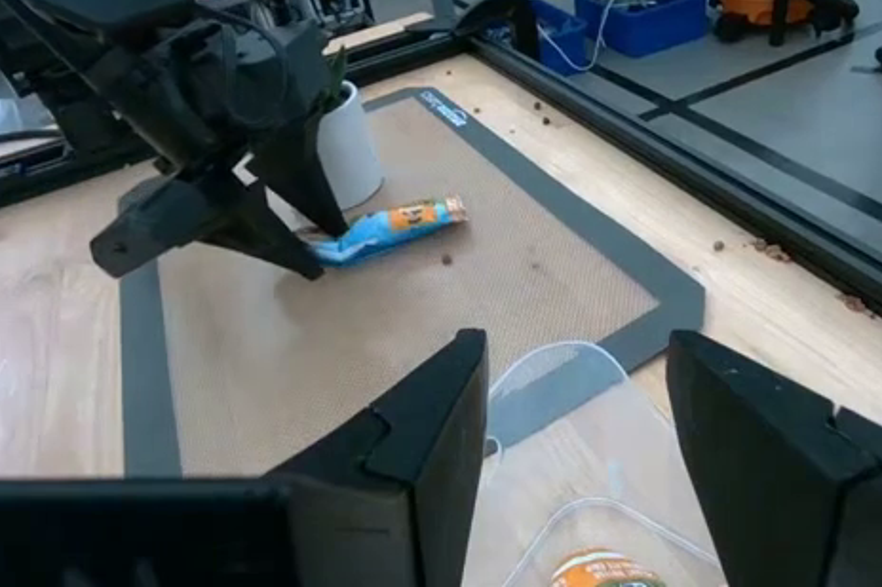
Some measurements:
Prompt: If a horizontal line swept down the image from its top edge, which would it touch first, the bar at (x=392, y=230) or the small white cup at (x=352, y=141)? Answer in JSON.
Response: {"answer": "the small white cup"}

Prompt: Is the statement 'the bar at (x=392, y=230) is to the right of the gripper, as the camera sees it' false or true? Answer in JSON.
Response: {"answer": "false"}

